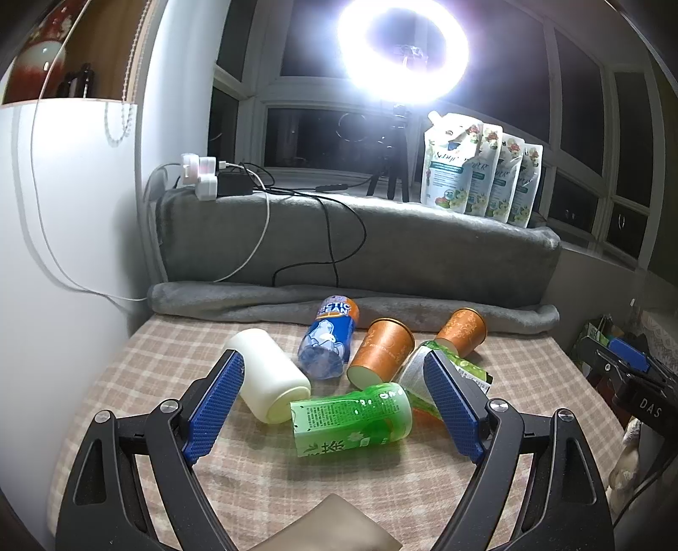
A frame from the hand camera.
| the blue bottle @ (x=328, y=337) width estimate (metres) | 0.06 |
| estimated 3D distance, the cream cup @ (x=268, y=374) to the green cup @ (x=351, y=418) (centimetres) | 9 |
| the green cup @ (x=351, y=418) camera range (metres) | 0.22 |
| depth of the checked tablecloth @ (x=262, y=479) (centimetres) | 19 |
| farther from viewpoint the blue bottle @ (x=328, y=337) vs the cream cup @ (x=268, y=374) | blue bottle |
